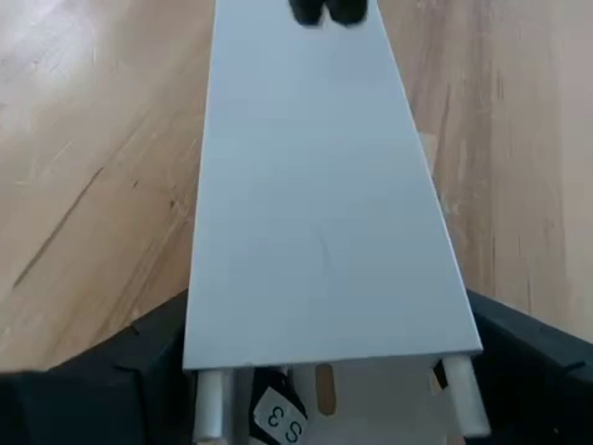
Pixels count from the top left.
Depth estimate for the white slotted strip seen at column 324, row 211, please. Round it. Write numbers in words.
nine centimetres
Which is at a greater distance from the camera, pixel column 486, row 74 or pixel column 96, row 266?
pixel column 486, row 74
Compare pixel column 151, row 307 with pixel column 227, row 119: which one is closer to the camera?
pixel column 227, row 119
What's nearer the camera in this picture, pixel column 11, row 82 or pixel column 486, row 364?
pixel column 486, row 364
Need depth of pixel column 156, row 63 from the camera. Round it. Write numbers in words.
nineteen centimetres
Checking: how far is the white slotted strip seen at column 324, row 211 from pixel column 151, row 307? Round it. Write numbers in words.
seven centimetres
